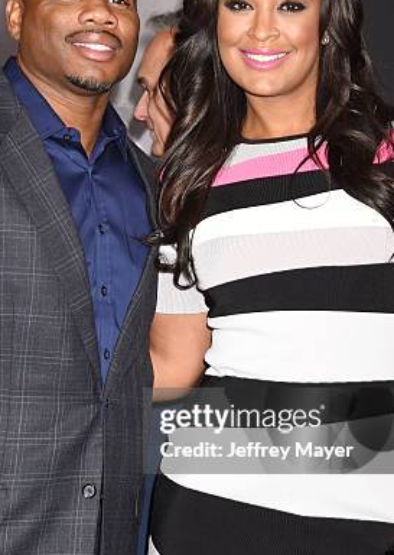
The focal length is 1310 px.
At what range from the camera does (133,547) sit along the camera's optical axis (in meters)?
2.36

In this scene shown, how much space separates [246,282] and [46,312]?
0.35 meters

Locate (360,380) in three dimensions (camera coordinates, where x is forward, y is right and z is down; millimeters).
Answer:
(2174, 271, 171)

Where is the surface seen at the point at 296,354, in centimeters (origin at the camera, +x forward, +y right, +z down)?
(218, 17, 13)

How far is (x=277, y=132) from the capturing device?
7.82 ft

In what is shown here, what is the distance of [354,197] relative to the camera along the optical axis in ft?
7.24

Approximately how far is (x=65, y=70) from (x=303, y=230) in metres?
0.50

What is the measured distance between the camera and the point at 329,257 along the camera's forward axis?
220 centimetres

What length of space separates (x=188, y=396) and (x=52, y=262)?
0.43 metres

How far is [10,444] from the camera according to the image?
84.2 inches

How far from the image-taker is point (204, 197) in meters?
2.36

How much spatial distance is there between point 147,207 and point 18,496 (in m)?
0.60

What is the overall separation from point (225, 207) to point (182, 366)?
1.17 ft

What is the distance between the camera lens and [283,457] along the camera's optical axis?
2234 mm

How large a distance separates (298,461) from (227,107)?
0.69m

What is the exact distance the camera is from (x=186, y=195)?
93.3 inches

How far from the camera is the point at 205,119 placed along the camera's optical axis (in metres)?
2.48

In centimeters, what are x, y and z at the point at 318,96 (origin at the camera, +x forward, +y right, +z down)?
(238, 22, -33)
